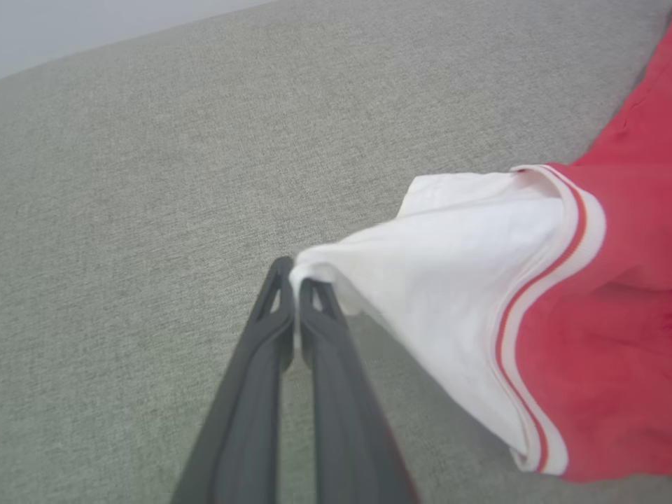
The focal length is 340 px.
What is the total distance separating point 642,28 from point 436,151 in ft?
0.744

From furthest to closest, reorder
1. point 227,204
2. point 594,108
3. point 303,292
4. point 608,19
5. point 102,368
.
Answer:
point 608,19
point 594,108
point 227,204
point 102,368
point 303,292

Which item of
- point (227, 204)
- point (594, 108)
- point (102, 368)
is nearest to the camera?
point (102, 368)

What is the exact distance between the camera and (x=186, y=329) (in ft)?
0.525

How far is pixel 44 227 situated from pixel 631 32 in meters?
0.442

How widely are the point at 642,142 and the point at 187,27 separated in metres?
0.375

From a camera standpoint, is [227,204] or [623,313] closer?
[623,313]

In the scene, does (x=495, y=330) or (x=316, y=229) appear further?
(x=316, y=229)

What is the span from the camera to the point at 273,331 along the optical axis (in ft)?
0.251

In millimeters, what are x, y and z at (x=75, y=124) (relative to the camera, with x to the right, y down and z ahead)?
(-201, -98, 246)

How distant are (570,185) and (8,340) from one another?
0.882 feet

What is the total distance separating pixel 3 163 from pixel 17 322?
0.147 metres

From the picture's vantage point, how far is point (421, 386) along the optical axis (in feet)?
0.493

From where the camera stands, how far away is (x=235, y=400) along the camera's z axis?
0.202ft

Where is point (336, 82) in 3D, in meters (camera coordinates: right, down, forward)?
(0.000, -0.124, 0.246)

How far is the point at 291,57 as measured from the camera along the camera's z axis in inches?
10.58

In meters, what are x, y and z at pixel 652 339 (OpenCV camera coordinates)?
(0.136, 0.038, 0.151)

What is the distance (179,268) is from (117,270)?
0.035 meters

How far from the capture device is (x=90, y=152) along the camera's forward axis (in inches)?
8.89

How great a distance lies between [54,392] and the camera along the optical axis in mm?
148

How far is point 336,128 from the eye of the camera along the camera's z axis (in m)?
0.220

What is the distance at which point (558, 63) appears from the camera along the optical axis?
244 mm

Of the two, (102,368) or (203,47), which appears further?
(203,47)
